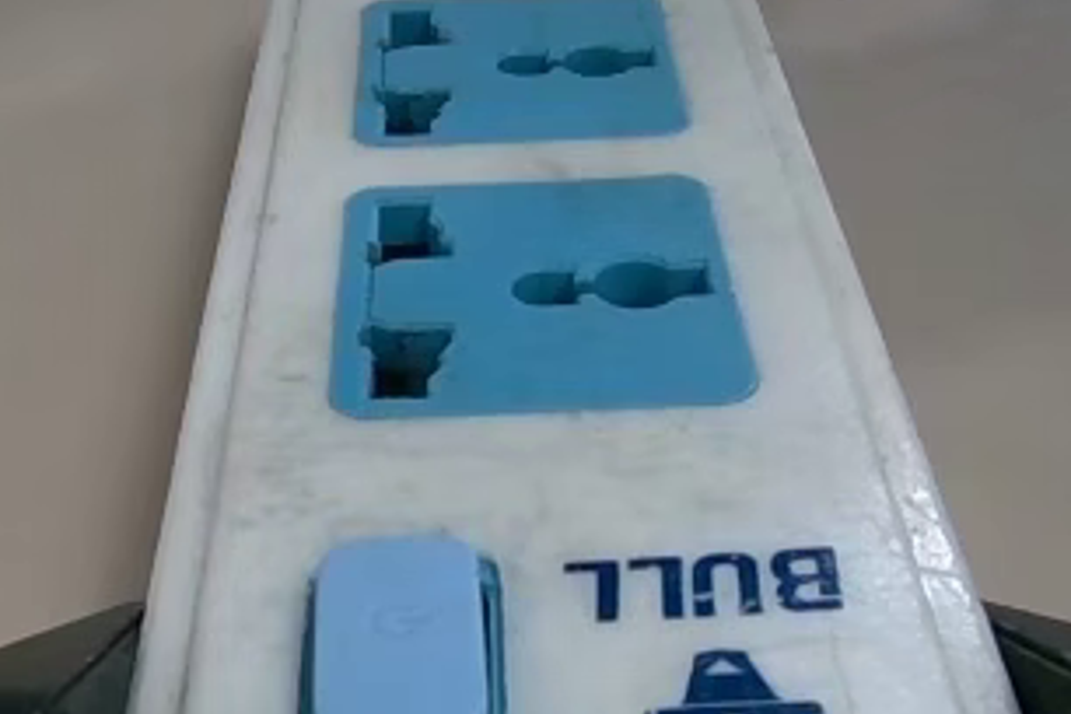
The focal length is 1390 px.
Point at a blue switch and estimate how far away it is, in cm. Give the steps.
Location: (404, 652)
Opposite edges: (302, 665), (498, 665)
Size in pixels = 498 - 302 = 196 px
Real size ≈ 1.2 cm
Distance from the camera = focal length · real size / size in pixels = 1390 · 1.2 / 196 = 8.5 cm
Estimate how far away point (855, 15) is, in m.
0.211
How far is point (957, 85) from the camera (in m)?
0.197
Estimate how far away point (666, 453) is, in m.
0.099
